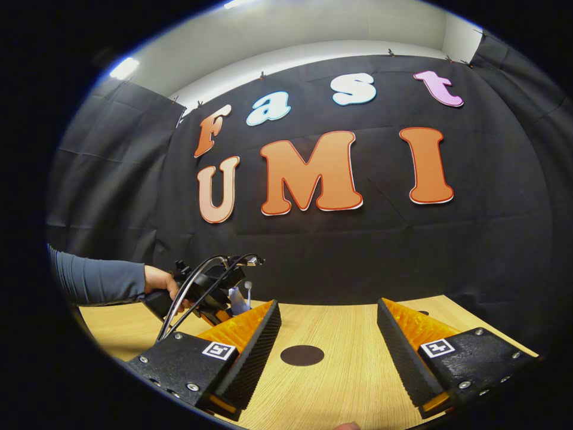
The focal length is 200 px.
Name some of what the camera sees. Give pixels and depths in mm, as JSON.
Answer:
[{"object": "coaster", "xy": [301, 355], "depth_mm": 300}]

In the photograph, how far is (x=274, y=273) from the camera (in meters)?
0.692

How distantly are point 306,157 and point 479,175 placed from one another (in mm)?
596

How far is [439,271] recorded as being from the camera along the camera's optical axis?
16.85 inches

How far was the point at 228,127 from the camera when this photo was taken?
0.832 metres

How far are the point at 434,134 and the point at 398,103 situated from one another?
0.187 metres

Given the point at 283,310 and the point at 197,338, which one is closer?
the point at 197,338

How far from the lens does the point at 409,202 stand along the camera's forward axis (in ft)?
1.555

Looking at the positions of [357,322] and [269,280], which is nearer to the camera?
[357,322]

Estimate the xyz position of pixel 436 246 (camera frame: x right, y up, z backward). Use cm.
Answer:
(44.3, -10.9, -43.4)

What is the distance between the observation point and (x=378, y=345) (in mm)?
285

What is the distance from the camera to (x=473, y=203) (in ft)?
1.206

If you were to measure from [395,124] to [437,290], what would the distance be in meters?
0.649

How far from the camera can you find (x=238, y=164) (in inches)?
30.45

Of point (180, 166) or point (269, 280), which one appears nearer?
point (269, 280)

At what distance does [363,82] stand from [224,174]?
736 millimetres

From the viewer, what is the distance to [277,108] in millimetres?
709

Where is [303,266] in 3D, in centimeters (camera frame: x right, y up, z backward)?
(5.4, -20.2, -63.9)
